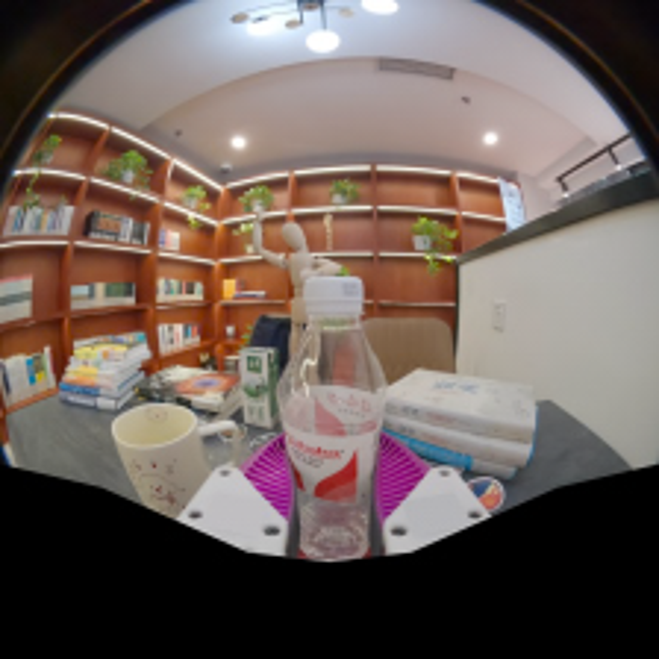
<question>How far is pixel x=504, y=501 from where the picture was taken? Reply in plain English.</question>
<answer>Pixel x=504, y=501 has a depth from the camera of 18.0cm.</answer>
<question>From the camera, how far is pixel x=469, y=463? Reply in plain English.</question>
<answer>From where the picture was taken, pixel x=469, y=463 is about 25.5cm away.</answer>
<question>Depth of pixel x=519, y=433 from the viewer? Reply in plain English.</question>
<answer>Pixel x=519, y=433 is at a depth of 22.2cm.</answer>
